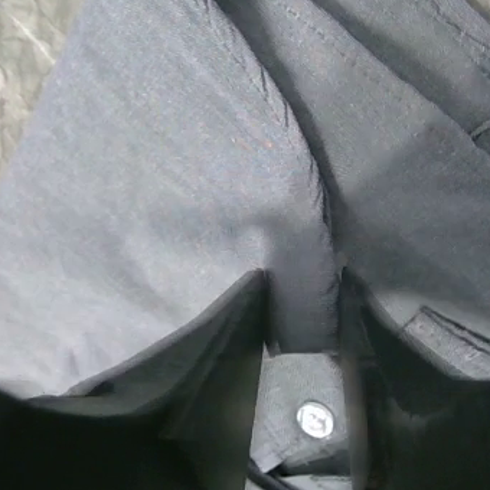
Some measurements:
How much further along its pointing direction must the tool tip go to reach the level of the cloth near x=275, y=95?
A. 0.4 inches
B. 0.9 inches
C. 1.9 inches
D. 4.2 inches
B

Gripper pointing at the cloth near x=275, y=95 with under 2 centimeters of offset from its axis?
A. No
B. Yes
A

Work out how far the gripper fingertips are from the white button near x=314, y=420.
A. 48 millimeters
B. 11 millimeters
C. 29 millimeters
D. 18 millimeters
A

